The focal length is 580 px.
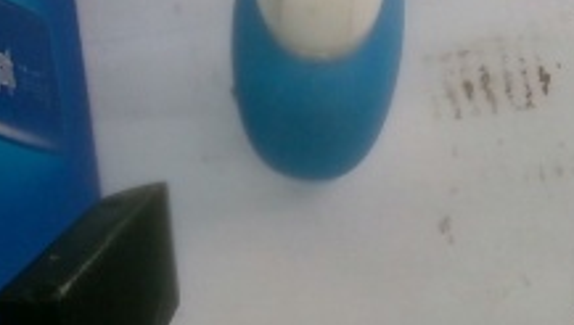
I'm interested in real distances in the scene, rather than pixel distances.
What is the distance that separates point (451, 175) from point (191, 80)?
161 mm

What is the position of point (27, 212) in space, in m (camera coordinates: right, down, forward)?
(-0.110, 0.022, 0.250)

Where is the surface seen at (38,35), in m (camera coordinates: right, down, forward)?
(-0.118, -0.060, 0.285)

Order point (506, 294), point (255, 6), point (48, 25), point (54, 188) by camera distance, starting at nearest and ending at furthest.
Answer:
point (255, 6)
point (54, 188)
point (48, 25)
point (506, 294)

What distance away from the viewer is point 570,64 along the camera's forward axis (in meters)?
0.33

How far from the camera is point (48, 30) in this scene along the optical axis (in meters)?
0.30

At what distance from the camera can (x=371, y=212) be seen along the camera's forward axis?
1.094 ft

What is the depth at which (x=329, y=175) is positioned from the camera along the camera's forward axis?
0.623ft

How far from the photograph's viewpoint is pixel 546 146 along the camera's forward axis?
0.33 m

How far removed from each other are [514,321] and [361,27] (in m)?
0.25

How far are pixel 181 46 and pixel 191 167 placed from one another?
70 millimetres

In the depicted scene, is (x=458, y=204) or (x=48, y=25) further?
(x=458, y=204)

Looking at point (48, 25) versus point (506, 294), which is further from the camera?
point (506, 294)

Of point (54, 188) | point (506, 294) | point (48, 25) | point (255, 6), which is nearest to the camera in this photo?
point (255, 6)

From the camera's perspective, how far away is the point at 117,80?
342 millimetres

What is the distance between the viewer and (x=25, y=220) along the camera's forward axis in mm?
246

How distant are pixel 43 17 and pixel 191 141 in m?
0.10

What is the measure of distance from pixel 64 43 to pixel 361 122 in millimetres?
205

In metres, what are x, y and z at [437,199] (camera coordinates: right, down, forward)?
(0.089, 0.022, 0.332)

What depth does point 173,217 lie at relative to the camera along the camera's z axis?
0.34 metres

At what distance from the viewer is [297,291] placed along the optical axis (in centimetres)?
33.4

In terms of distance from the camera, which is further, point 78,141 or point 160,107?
point 160,107

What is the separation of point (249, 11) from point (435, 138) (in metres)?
0.20
